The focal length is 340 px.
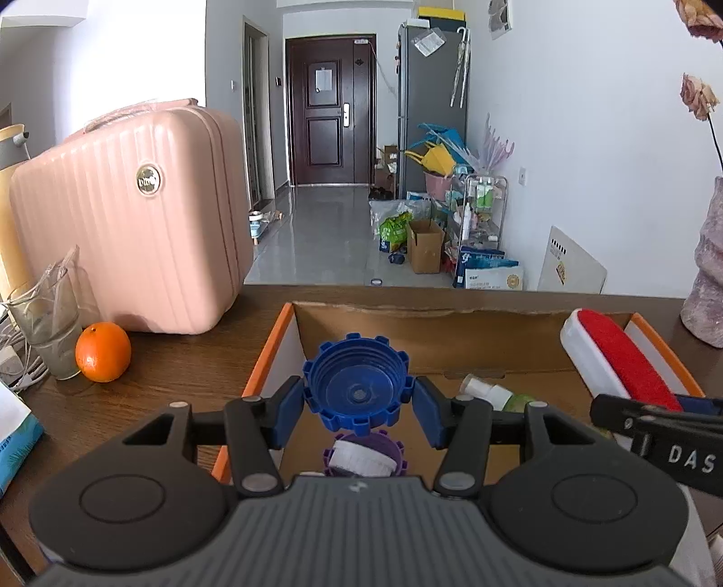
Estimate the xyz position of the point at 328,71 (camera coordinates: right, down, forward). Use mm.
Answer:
(-412, -2994, 3664)

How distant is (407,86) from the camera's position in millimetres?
2328

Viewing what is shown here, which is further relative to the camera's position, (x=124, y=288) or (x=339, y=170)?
(x=339, y=170)

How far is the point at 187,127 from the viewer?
23.1cm

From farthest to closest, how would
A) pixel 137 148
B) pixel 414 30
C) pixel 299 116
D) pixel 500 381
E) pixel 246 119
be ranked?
1. pixel 299 116
2. pixel 246 119
3. pixel 414 30
4. pixel 500 381
5. pixel 137 148

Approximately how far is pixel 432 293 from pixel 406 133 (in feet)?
8.261

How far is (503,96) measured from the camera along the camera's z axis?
63.83 inches

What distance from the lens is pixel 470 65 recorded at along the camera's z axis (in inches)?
83.60

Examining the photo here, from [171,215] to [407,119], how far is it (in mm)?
2696

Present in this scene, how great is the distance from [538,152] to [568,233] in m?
0.470

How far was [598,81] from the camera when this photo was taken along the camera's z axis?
0.751 meters

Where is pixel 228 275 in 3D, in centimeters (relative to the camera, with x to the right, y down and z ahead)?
(-13.7, -2.7, 33.3)

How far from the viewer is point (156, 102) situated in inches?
10.87

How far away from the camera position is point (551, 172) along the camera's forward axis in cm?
121.2

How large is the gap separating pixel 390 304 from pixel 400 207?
2.291 m

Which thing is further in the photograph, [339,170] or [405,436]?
[339,170]

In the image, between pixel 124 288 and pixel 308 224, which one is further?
pixel 308 224

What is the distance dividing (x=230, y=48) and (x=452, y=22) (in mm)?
1914

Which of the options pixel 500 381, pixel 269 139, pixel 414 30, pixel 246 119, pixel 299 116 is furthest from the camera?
pixel 299 116

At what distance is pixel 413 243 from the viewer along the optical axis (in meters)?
2.153

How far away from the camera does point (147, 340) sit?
334mm

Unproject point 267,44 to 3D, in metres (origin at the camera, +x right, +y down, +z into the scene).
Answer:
(-1.055, -2.921, 2.931)

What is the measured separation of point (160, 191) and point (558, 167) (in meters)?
1.426
